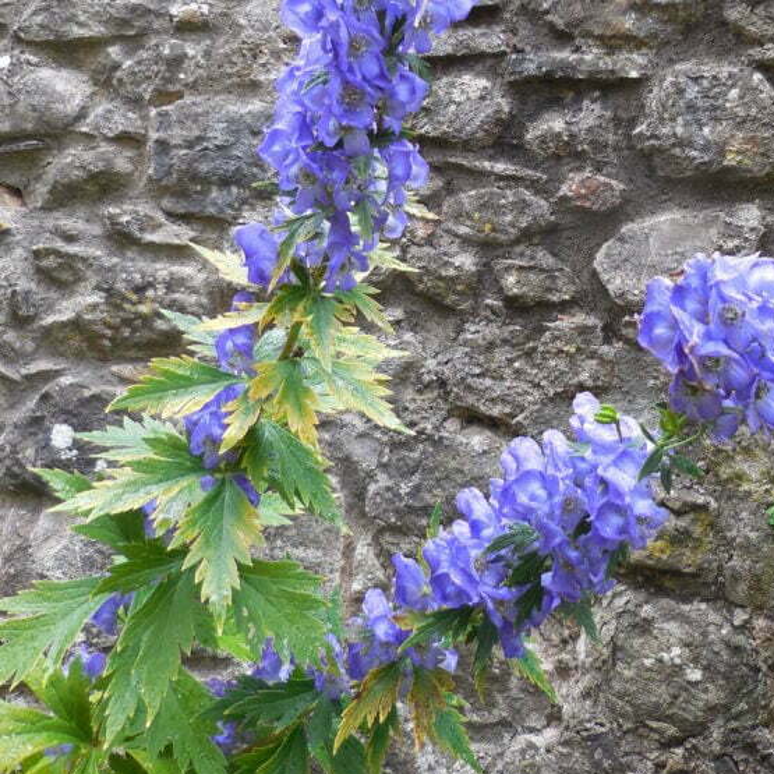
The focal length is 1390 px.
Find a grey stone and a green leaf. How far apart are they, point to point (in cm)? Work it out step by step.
Grey stone: at (617, 0), depth ≈ 123.2 cm
Green leaf: at (151, 650), depth ≈ 76.8 cm
Offset in the image plane ≈ 51.8 cm
Depth offset = 123.2 - 76.8 = 46.4 cm
Distance = sqrt(offset in the image plane^2 + depth offset^2) = sqrt(51.8^2 + 46.4^2) = 69.5 cm
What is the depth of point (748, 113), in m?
1.17
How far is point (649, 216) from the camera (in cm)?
120.3
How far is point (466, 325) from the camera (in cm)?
125.0
